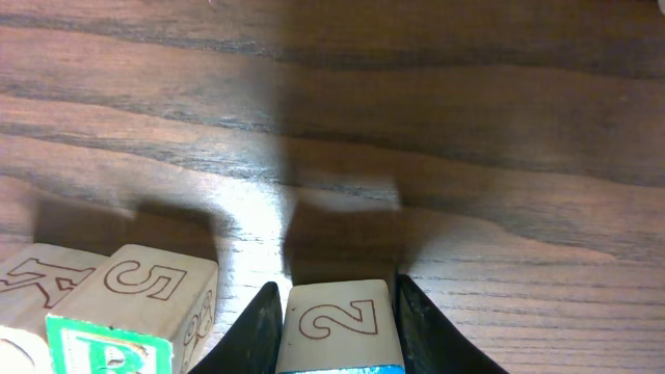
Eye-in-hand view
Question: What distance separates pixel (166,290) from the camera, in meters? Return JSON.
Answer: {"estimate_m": 0.090}

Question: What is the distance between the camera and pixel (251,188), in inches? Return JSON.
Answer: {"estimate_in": 3.7}

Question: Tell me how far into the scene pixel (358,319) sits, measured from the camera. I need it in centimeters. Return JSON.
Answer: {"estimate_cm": 8.6}

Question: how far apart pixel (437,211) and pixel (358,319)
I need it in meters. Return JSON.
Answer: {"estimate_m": 0.036}

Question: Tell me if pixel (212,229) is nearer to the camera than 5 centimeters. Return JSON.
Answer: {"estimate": false}

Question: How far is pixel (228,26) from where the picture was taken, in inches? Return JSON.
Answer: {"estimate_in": 3.1}

